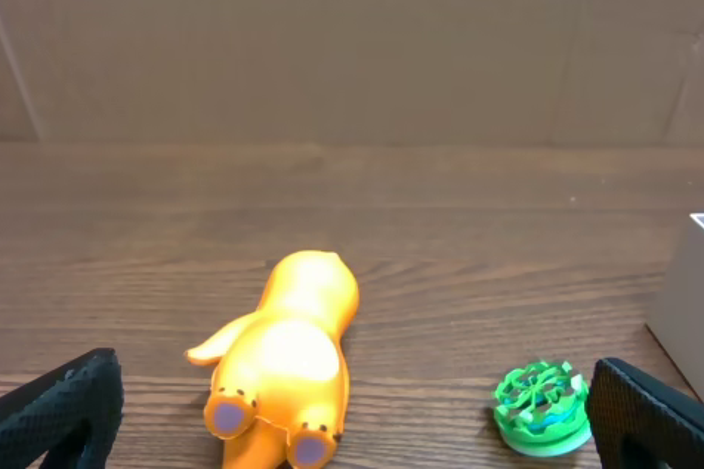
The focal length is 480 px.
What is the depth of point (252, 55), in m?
0.555
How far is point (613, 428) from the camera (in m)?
0.087
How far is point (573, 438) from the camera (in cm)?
23.3
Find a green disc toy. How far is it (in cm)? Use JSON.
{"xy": [542, 392], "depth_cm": 24.7}
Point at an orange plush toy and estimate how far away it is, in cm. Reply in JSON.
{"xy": [275, 409], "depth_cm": 20.9}
